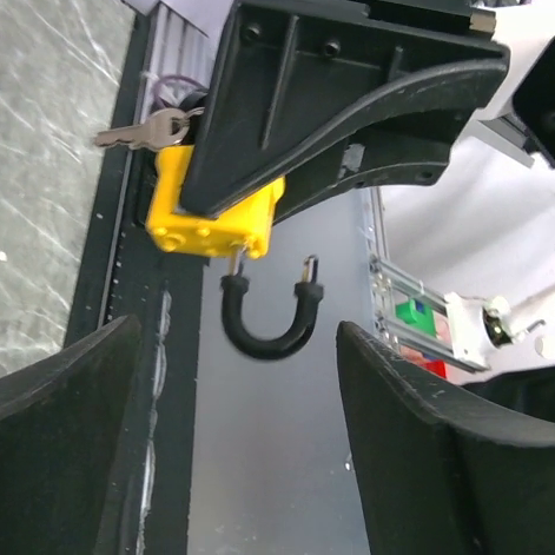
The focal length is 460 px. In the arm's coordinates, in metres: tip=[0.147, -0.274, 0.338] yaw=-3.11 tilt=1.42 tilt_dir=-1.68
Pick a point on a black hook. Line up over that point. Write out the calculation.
Black hook: pixel (263, 349)
Where the gripper would land: (226, 334)
Gap right in the picture ≈ 0.010 m
Gap up in the picture ≈ -0.004 m
Picture right, in the arm's axes = (cos(yaw), sin(yaw)) = (cos(-3.11), sin(-3.11)) = (-1.000, -0.032)
Picture up, in the arm's axes = (-sin(yaw), cos(yaw)) = (0.032, -1.000)
Move = gap right · picture right + gap up · picture up = 0.010 · (-1.000, -0.032) + (-0.004) · (0.032, -1.000) = (-0.010, 0.004) m
Goal = tip + move = (0.147, -0.274) + (-0.010, 0.004) = (0.137, -0.270) m
Length of the move = √((-0.010)² + 0.004²) = 0.011 m
Lined up to begin with (within 0.02 m)? 0.011 < 0.02, so yes
